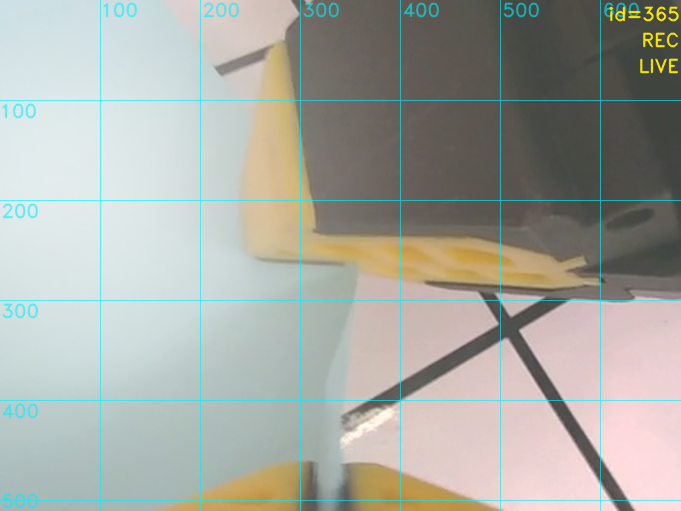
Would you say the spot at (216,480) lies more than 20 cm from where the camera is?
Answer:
No.
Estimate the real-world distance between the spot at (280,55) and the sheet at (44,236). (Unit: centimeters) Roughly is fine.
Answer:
9 cm.
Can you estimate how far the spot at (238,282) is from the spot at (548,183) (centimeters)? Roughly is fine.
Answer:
10 cm.
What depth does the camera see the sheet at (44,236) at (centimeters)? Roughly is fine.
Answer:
16 cm.
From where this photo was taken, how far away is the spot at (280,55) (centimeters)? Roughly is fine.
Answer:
11 cm.
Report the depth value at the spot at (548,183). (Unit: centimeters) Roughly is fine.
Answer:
8 cm.
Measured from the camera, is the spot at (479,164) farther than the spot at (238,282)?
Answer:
No.
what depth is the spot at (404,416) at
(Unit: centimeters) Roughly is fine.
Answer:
16 cm.
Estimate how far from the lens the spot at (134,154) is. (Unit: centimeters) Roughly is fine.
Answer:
17 cm.
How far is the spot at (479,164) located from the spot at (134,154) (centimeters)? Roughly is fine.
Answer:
11 cm.
